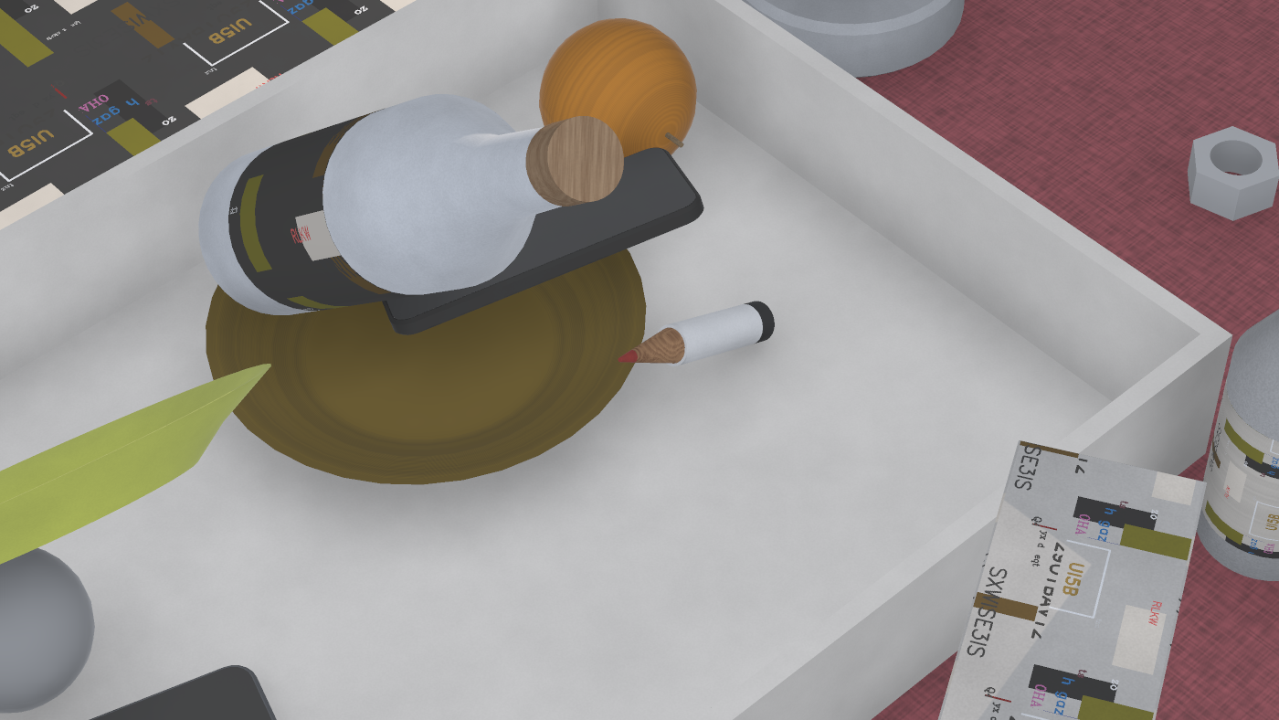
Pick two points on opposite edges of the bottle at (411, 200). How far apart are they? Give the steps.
True size ≈ 7.3 cm
Endpoints: (396, 105), (426, 293)
Size in the image = √((426 - 396)² + (293 - 105)²) = 190 px
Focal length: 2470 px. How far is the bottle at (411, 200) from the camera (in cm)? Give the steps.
Distance = focal length × true size / size in the image = 2470 × 7.3 / 190 = 94.9 cm
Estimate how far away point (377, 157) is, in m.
0.93
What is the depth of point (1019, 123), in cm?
121.4
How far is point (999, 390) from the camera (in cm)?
109.1
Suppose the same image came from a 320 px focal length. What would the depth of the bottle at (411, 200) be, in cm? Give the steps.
Distance = focal length × true size / size in the image = 320 × 7.3 / 190 = 12.3 cm
